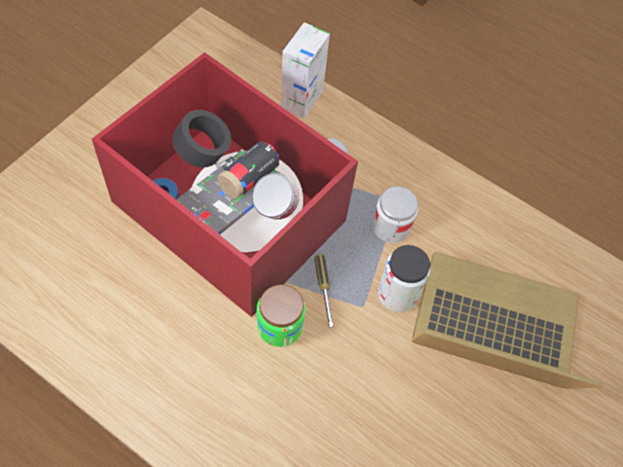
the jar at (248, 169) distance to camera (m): 1.39
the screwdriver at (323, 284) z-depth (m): 1.48
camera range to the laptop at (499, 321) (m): 1.47
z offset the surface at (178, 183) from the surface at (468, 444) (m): 0.24
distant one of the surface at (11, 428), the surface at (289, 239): surface at (11, 428)
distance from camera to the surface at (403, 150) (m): 1.68
